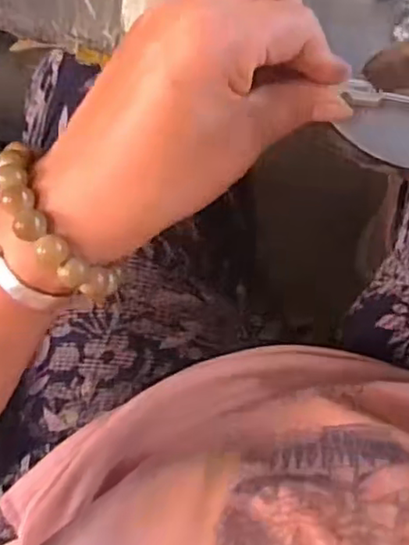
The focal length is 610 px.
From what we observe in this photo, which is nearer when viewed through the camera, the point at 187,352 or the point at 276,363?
the point at 276,363

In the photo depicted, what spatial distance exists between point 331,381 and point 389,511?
0.121 meters

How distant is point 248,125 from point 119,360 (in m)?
0.271

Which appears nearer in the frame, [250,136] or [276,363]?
[250,136]

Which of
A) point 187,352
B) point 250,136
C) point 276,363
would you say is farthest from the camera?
point 187,352

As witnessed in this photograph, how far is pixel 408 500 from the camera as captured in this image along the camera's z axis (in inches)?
11.54

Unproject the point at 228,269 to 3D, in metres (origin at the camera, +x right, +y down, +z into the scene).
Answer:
(0.020, -0.003, 0.486)

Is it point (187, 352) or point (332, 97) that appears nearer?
point (332, 97)

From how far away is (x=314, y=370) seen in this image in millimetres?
417

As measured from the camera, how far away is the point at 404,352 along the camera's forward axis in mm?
481

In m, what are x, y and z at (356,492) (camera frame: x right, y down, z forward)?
(0.075, 0.107, 0.299)

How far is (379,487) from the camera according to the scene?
29.9cm

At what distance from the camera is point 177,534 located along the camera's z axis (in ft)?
0.948

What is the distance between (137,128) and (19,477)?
0.368m

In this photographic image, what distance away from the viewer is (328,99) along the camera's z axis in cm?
27.1

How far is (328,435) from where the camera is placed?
1.154 ft

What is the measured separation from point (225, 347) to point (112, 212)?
26.9cm

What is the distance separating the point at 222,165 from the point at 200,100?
3.1 centimetres

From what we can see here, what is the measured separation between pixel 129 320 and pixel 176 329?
0.034 meters

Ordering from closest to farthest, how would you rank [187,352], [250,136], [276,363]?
[250,136] < [276,363] < [187,352]

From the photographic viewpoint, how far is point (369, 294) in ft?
1.741

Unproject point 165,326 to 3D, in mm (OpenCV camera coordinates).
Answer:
(-27, 39, 469)

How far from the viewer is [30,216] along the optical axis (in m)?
0.233
